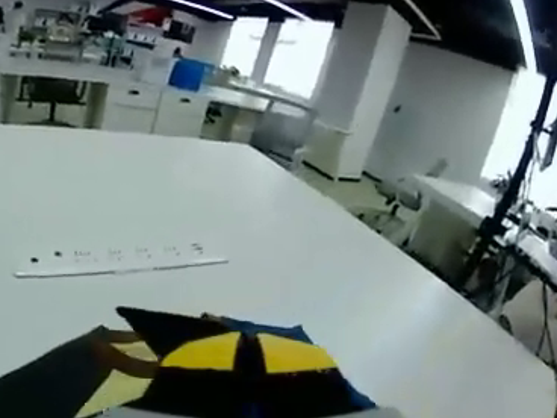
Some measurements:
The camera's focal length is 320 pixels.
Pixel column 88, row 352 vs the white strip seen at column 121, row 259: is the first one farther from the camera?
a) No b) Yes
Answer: a)
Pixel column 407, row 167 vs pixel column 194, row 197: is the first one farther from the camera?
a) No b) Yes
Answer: b)
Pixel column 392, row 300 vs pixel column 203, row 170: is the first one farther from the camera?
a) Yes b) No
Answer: b)
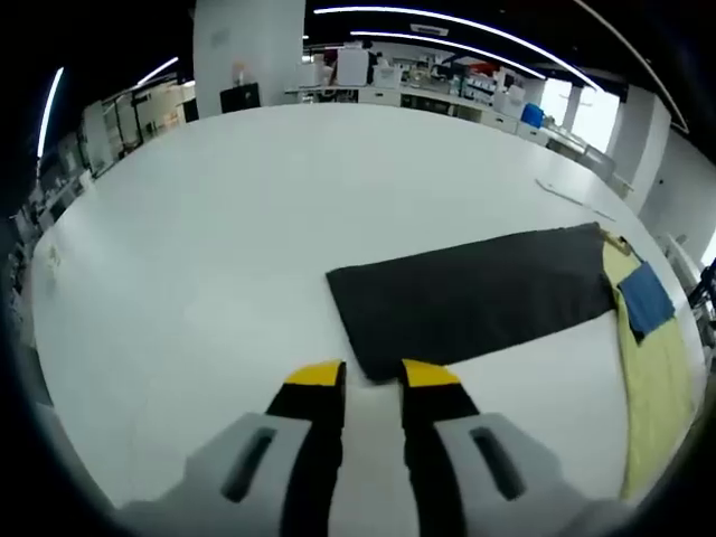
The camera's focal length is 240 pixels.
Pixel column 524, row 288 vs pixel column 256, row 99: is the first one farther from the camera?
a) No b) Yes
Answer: a)
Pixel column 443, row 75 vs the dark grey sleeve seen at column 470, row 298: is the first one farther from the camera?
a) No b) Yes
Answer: b)
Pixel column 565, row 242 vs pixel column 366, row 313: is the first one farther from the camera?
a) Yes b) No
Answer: a)
